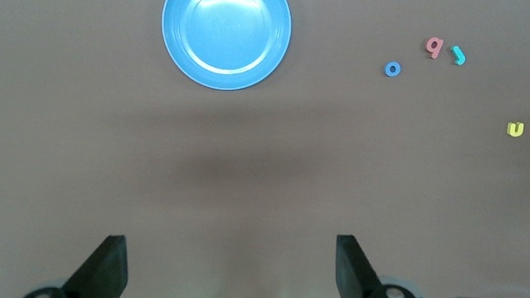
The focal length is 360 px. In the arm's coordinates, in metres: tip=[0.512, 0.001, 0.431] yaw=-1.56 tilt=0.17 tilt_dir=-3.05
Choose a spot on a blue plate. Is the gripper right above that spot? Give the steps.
Blue plate: at (226, 15)
Where the gripper would land: (244, 81)
Gap right in the picture ≈ -0.025 m
Gap up in the picture ≈ 0.103 m
Picture right, in the arm's axes = (cos(yaw), sin(yaw)) = (cos(-1.56), sin(-1.56)) = (0.011, -1.000)
Picture up, in the arm's axes = (-sin(yaw), cos(yaw)) = (1.000, 0.011)
Move = gap right × picture right + gap up × picture up = -0.025 × (0.011, -1.000) + 0.103 × (1.000, 0.011) = (0.103, 0.026) m
Target = tip + move = (0.512, 0.001) + (0.103, 0.026) = (0.615, 0.027) m
Distance to move = √(0.103² + 0.026²) = 0.106 m
Lined up (within 0.02 m)? 0.106 ≥ 0.02, so no
